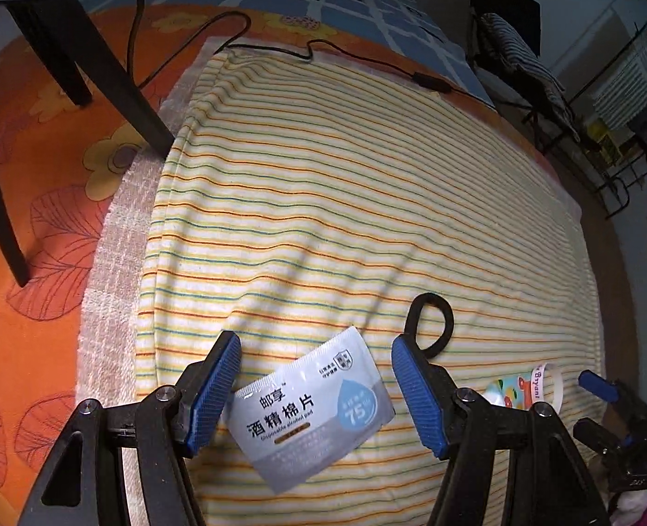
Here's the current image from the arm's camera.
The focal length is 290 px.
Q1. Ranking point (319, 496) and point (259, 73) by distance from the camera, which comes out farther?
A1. Point (259, 73)

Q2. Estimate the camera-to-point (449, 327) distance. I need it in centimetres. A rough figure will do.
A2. 16 cm

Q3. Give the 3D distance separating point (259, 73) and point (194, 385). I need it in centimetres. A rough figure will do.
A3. 22 cm

